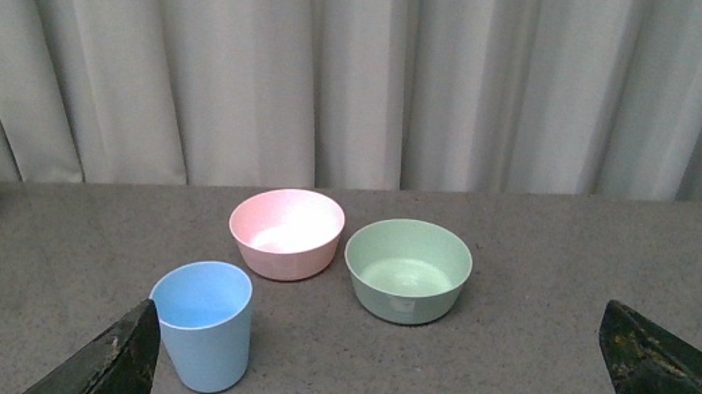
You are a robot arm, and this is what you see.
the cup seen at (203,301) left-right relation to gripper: Left
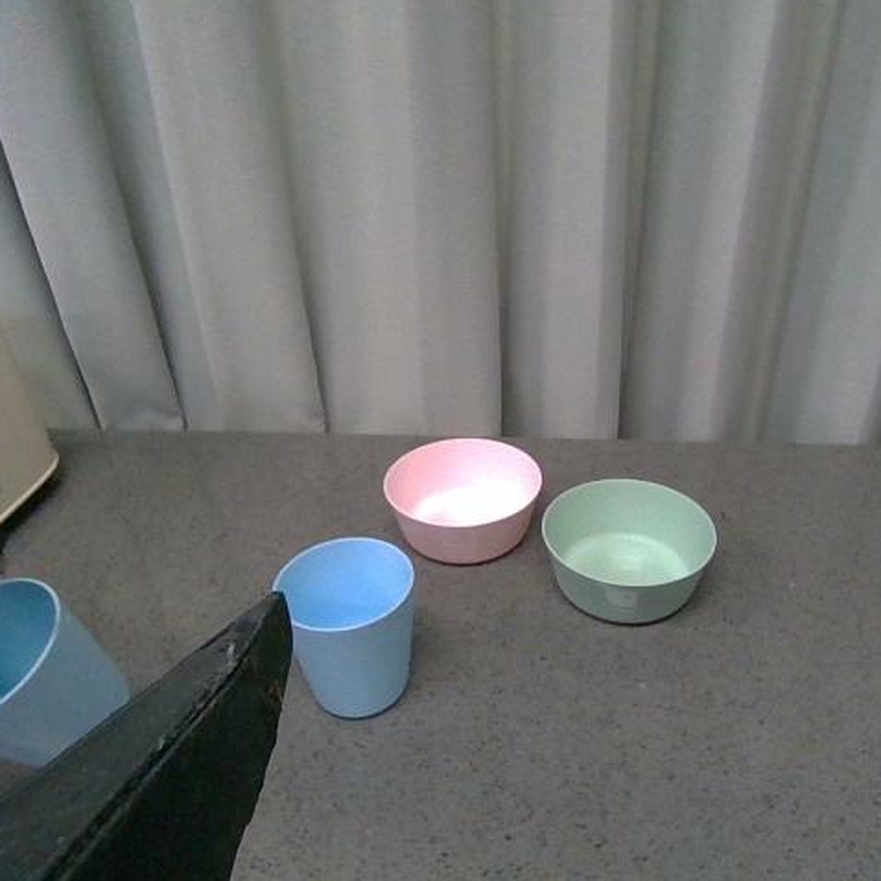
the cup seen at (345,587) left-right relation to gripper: Left
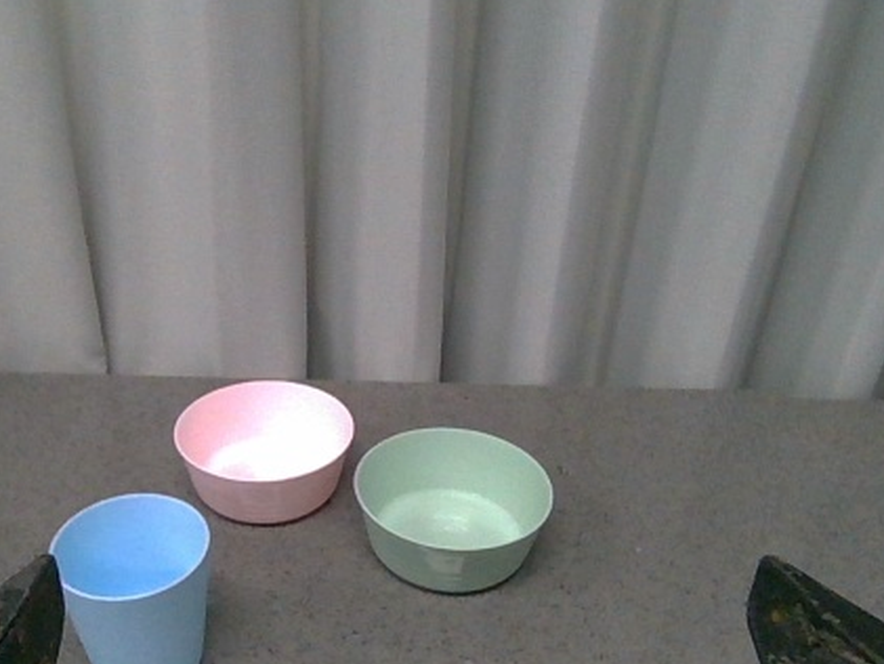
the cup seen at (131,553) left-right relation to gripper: Left
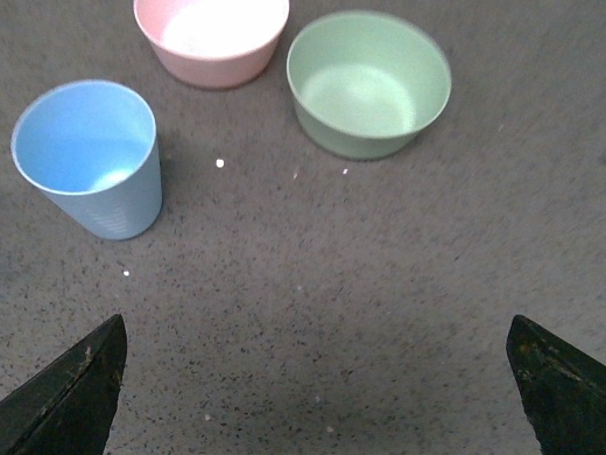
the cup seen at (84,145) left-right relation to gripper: Left
